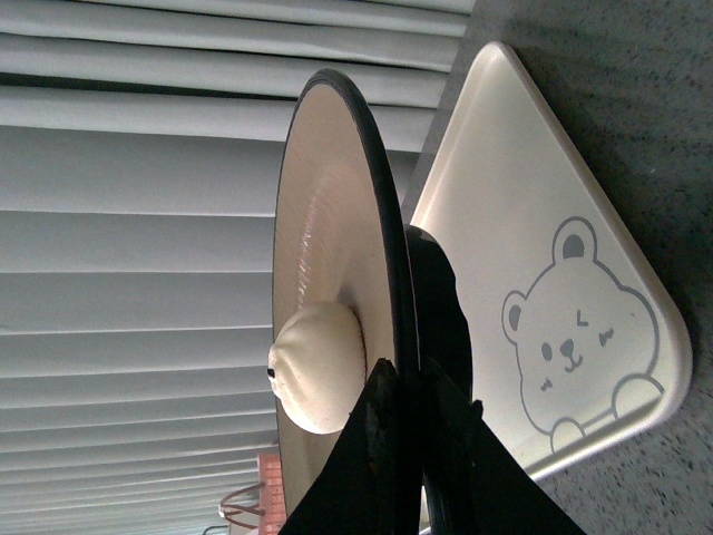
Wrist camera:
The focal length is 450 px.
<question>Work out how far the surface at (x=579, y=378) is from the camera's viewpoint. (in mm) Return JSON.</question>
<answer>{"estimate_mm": 215}</answer>
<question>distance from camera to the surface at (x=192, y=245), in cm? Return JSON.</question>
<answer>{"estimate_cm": 56.4}</answer>
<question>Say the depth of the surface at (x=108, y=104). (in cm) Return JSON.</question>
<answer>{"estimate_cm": 38.3}</answer>
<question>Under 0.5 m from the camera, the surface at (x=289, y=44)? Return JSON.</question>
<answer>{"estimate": true}</answer>
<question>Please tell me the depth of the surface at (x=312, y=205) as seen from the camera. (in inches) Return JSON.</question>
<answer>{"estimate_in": 8.9}</answer>
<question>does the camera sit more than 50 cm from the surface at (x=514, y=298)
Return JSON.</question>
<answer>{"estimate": false}</answer>
